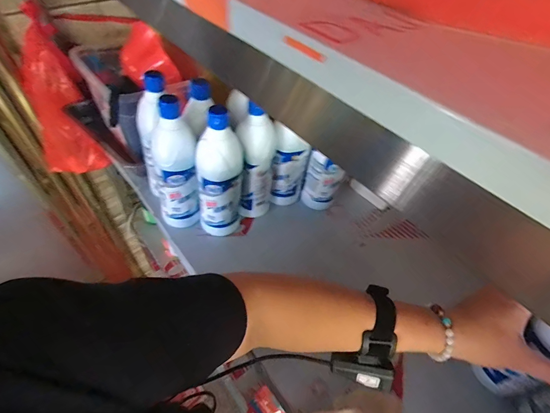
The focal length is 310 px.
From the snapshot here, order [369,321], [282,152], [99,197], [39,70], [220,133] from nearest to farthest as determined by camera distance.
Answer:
[369,321] < [220,133] < [282,152] < [39,70] < [99,197]

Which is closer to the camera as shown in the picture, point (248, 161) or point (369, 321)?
point (369, 321)

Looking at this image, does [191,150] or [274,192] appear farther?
[274,192]

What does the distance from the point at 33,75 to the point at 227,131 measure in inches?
20.73

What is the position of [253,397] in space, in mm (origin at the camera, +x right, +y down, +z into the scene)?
(-51, 458, 746)

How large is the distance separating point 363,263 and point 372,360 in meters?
0.27

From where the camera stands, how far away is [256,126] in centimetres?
45.6

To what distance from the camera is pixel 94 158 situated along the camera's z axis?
809 mm

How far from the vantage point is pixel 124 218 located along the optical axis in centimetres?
114.2

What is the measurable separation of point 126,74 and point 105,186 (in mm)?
498

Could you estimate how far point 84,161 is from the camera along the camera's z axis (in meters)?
0.81

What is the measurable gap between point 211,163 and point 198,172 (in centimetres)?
2.6

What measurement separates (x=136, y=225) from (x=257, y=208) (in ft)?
2.18

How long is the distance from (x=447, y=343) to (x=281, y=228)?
1.162 ft

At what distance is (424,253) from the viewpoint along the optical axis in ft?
1.92

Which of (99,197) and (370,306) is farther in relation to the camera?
(99,197)

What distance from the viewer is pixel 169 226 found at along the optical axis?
0.55 meters

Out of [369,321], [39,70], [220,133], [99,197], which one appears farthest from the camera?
[99,197]

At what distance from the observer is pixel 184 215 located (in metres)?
0.53

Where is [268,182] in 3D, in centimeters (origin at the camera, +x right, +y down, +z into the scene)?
(-1.1, -4.2, 54.7)

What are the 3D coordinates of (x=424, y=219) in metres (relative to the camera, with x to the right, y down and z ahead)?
(0.284, 0.024, 0.589)

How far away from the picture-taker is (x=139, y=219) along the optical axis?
1065 mm

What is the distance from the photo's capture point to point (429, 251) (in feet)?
1.91
